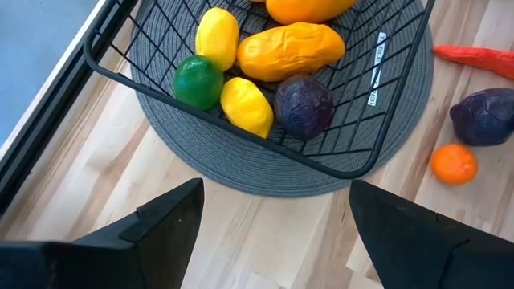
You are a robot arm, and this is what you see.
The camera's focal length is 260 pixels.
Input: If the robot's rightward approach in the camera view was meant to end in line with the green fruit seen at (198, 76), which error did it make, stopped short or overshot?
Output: overshot
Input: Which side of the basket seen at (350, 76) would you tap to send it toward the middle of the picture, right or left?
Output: right
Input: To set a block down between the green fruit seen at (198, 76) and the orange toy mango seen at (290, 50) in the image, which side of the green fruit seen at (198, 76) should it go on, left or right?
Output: right
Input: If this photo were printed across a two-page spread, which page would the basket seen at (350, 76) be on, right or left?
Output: right
